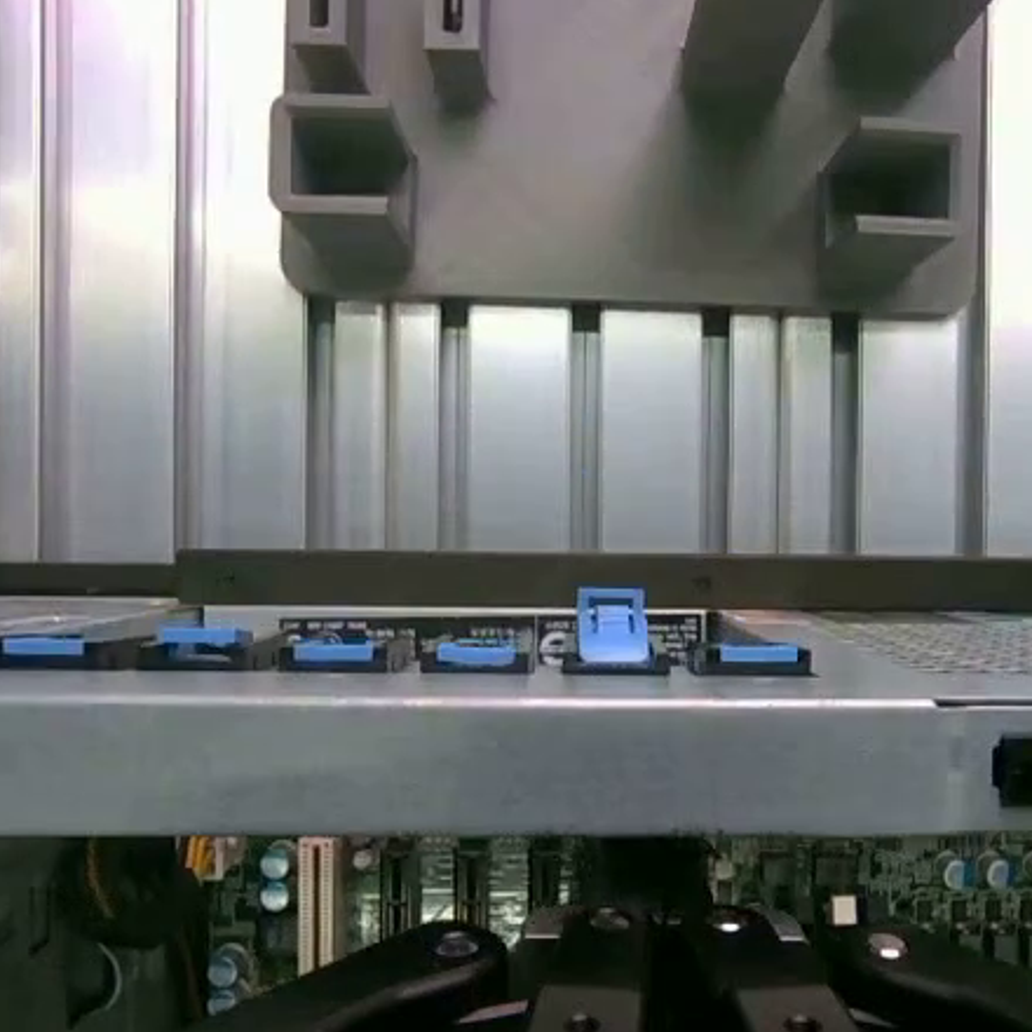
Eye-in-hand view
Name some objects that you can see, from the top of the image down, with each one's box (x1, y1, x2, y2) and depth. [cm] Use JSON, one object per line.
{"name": "blue plastic latch", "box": [577, 589, 652, 664], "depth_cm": 14.9}
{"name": "blue plastic latch", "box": [157, 624, 253, 647], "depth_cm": 13.6}
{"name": "blue plastic latch", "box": [2, 636, 84, 657], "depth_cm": 13.0}
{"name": "blue plastic latch", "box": [436, 640, 518, 668], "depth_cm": 13.5}
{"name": "blue plastic latch", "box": [291, 640, 375, 666], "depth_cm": 13.1}
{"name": "blue plastic latch", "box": [718, 643, 800, 664], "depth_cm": 13.5}

